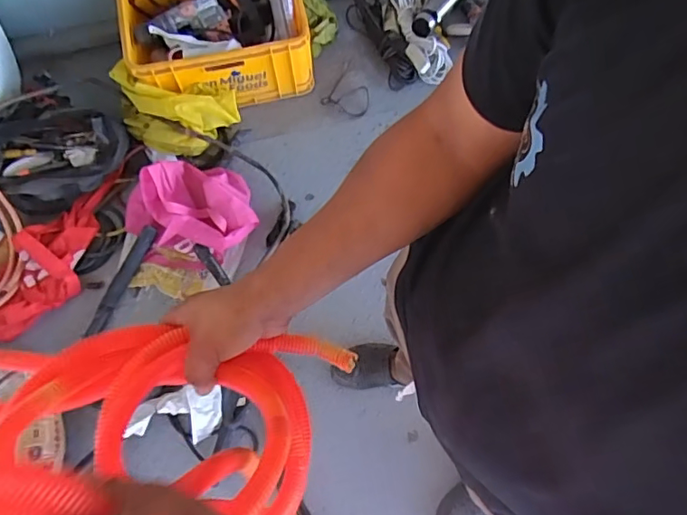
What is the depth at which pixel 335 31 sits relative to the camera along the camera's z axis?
5.362ft

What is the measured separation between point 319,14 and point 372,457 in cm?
127.4

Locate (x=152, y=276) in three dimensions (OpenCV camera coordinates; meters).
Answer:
(-0.499, 0.048, 1.446)

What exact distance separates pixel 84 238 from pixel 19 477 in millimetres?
1261

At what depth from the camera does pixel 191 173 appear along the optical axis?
1471 millimetres

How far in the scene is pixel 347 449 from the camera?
53.13 inches

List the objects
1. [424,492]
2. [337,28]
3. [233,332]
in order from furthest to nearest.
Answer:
[337,28]
[424,492]
[233,332]

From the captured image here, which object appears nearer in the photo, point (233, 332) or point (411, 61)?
point (233, 332)

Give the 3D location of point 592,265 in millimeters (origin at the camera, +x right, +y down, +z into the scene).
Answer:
(113, 4, 238)

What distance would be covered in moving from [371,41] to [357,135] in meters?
0.314

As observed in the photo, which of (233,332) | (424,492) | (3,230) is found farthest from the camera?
(3,230)

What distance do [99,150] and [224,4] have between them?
1.752ft

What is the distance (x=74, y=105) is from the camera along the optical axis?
1.522m

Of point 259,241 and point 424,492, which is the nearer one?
point 424,492

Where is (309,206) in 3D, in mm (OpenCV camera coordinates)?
(-95, -142, 1503)

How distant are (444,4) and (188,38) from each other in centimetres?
75.3

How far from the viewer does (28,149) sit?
4.865 ft

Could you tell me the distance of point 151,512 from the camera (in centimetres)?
33.9

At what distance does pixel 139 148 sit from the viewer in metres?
1.538

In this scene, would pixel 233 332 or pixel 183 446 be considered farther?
pixel 183 446

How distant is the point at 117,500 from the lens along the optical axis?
0.344 meters

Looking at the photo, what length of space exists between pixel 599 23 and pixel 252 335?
382 millimetres

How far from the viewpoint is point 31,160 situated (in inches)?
57.43
